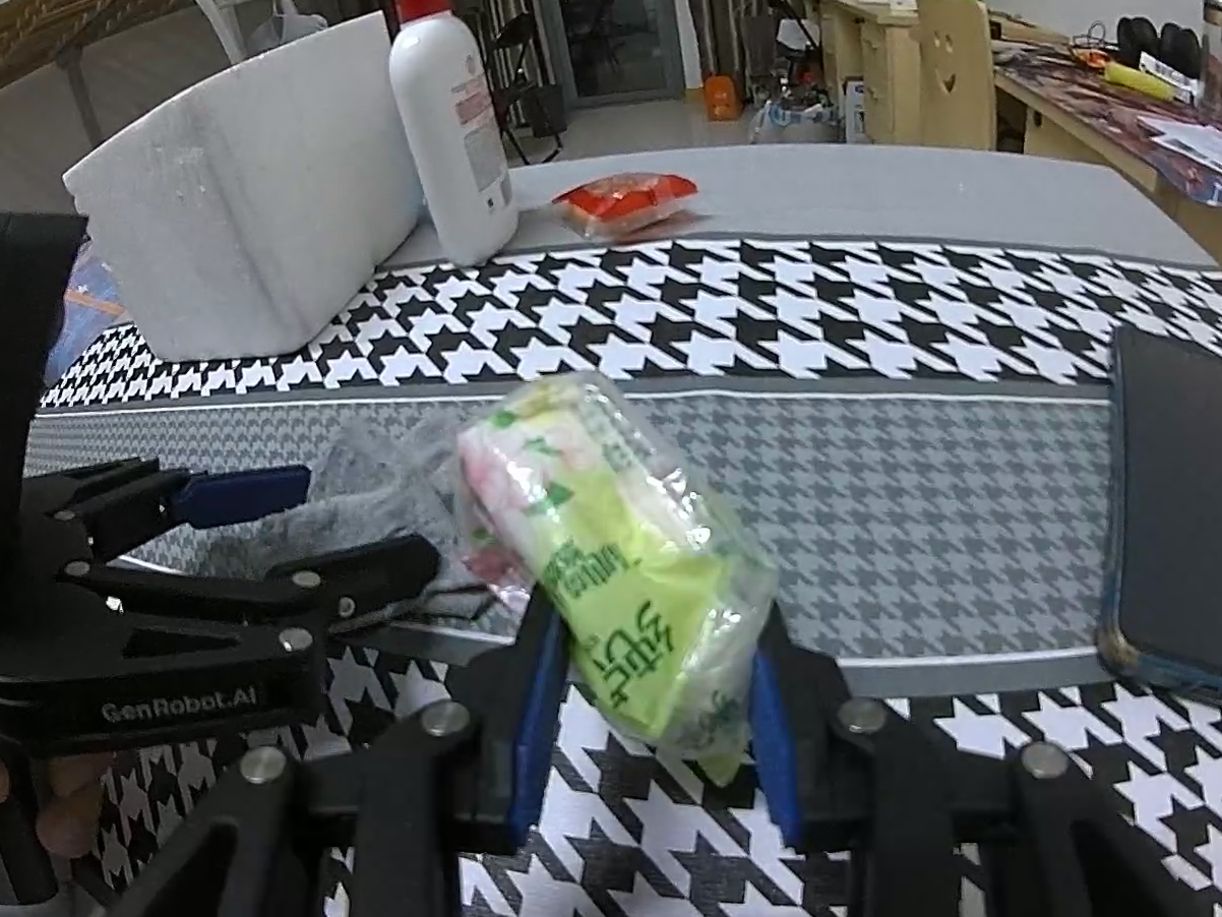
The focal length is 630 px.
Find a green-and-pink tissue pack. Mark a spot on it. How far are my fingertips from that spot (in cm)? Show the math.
Where the fingertips would meet: at (655, 611), depth ≈ 12.9 cm
Green-and-pink tissue pack: at (620, 571), depth ≈ 10.1 cm
Ahead = object depth - fingertip depth = 10.1 - 12.9 = -2.8 cm
Right of the fingertips ≈ -0.6 cm
Down from the fingertips ≈ -1.5 cm
Total distance = sqrt(ahead^2 + right^2 + down^2) = sqrt((-2.8)^2 + (-0.6)^2 + (-1.5)^2) = 3.2 cm
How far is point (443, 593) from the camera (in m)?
0.175
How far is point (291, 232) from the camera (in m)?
0.278
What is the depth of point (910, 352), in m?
0.230
